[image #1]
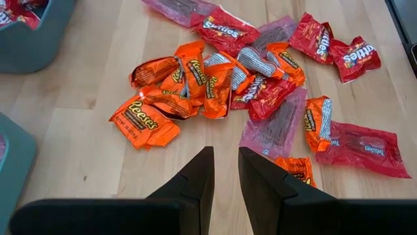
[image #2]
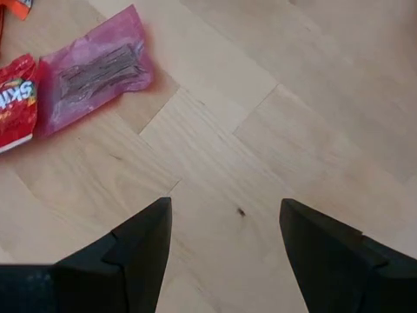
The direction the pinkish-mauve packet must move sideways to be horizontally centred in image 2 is right.
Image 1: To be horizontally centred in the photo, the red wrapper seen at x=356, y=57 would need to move left.
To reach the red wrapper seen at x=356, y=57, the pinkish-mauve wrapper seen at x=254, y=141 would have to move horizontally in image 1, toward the right.
